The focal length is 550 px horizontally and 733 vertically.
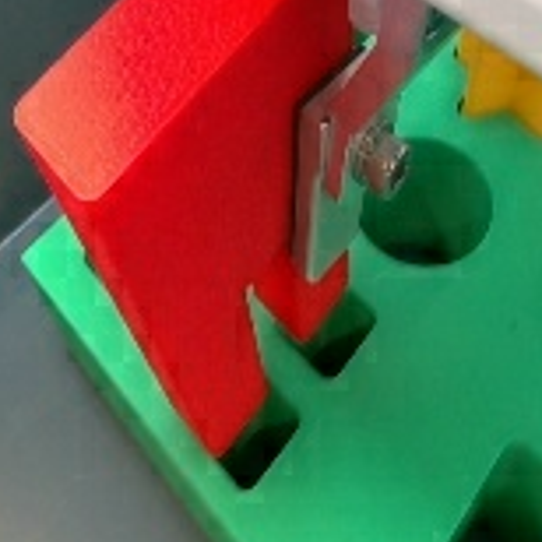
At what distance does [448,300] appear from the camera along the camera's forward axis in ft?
0.63

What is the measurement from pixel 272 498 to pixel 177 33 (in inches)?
4.10

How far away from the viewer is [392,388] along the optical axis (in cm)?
17.7

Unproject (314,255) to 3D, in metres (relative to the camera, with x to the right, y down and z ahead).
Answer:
(0.011, -0.003, 0.142)

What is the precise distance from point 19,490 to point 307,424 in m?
0.13

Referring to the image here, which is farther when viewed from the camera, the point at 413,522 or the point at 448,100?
the point at 448,100

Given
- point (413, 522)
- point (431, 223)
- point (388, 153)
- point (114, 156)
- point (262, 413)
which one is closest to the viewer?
point (114, 156)

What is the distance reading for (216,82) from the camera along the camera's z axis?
0.10 meters

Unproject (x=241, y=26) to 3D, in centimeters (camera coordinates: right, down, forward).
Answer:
(-0.6, -3.4, 10.4)

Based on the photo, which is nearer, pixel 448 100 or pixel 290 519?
pixel 290 519

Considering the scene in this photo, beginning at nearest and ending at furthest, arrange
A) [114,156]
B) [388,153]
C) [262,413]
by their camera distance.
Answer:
[114,156], [388,153], [262,413]

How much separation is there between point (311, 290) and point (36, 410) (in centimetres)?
14.6

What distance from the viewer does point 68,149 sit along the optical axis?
9.9 centimetres

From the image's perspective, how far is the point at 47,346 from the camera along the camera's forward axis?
10.17 inches

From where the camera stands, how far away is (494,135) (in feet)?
0.75

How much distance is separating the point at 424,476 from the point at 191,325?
0.08 metres

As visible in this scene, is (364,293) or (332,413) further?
(364,293)

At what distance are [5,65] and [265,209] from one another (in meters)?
0.21

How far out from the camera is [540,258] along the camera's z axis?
19.6 cm

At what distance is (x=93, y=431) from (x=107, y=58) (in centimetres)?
16.0

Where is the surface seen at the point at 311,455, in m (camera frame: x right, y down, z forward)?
(0.012, 0.043, 0.168)

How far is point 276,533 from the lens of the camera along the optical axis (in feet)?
0.52

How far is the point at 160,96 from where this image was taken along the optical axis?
0.10 m
